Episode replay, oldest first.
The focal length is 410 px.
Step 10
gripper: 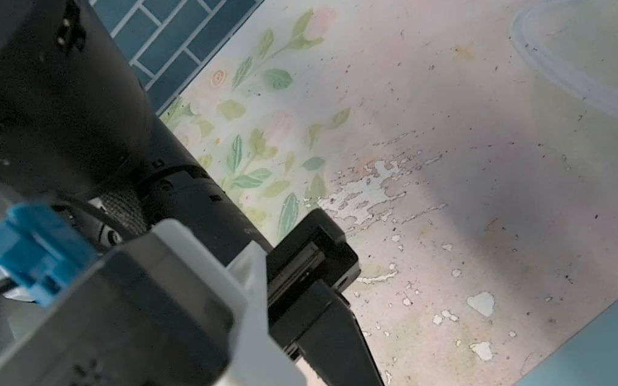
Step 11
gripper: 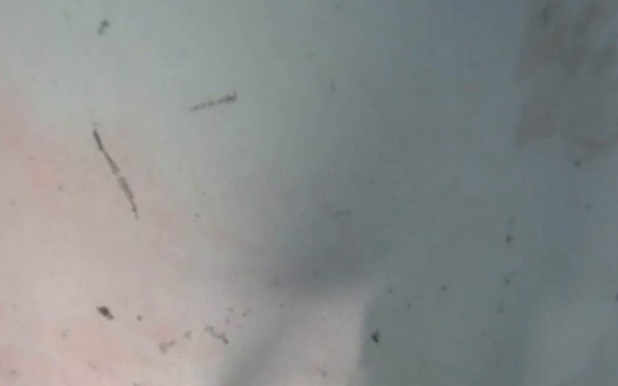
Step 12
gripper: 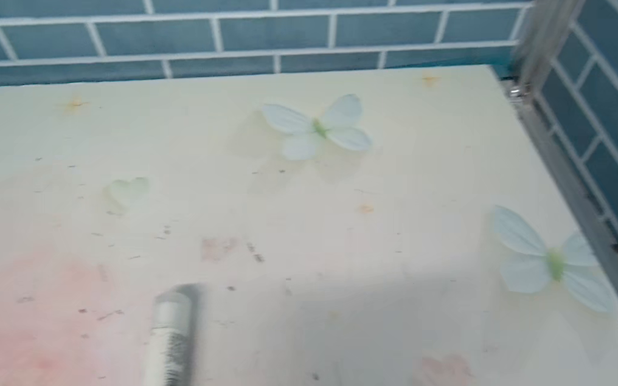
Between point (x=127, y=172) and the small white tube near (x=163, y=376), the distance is 20 cm.
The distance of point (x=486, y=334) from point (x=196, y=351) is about 21 cm.
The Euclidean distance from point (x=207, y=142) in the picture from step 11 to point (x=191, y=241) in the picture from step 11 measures 2 cm.
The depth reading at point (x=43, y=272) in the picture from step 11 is 9 cm.
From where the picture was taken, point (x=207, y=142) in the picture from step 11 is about 8 cm away.
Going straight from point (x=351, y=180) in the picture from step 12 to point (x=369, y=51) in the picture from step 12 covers 19 cm.
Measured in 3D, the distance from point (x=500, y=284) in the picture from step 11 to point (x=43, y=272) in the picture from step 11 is 10 cm.
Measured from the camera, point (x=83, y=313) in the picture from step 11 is 9 cm away.
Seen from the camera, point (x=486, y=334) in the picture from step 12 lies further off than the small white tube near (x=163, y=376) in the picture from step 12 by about 5 cm.
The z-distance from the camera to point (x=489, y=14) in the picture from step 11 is 7 cm.
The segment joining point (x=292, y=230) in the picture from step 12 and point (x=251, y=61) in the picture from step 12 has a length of 24 cm.
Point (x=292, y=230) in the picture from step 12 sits 35 cm from the camera.
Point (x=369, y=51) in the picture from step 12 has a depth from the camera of 51 cm.
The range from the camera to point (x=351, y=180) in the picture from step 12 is 38 cm.
